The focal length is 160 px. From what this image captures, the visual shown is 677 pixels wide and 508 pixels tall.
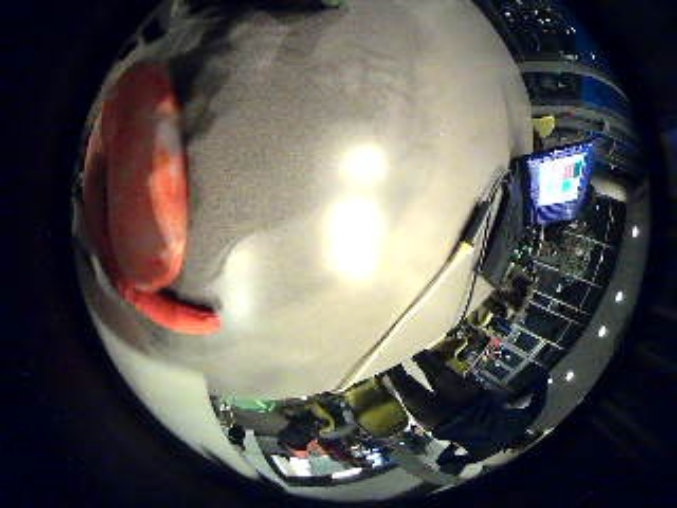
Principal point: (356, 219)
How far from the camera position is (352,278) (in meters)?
0.11

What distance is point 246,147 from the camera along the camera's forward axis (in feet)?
0.21

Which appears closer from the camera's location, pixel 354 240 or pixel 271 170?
pixel 271 170

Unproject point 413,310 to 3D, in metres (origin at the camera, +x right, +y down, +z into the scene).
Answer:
(0.062, 0.107, 0.153)

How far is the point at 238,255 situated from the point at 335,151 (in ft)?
0.26

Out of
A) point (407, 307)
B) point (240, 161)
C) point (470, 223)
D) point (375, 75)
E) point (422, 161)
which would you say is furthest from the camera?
point (470, 223)

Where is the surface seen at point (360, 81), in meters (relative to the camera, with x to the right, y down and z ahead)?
(0.002, -0.083, 0.082)

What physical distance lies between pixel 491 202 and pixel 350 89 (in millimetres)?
245

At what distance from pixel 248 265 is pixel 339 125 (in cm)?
9.5

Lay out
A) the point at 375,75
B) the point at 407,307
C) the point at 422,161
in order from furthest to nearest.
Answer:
the point at 407,307
the point at 422,161
the point at 375,75

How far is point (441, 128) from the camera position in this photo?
0.12 m

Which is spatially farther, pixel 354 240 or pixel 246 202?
pixel 354 240

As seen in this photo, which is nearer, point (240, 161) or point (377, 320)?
point (240, 161)

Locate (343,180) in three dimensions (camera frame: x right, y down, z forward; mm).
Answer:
(-8, -19, 92)

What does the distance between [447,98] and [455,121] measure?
2.5 cm

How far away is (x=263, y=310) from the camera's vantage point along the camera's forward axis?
84 millimetres

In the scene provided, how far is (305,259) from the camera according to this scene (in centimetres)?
9.1

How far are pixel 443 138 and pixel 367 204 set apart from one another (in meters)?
0.10

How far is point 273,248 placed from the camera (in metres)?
0.08

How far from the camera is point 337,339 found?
119 mm

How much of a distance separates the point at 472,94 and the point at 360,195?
206mm

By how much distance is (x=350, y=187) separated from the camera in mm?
95

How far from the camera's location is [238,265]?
0.240ft
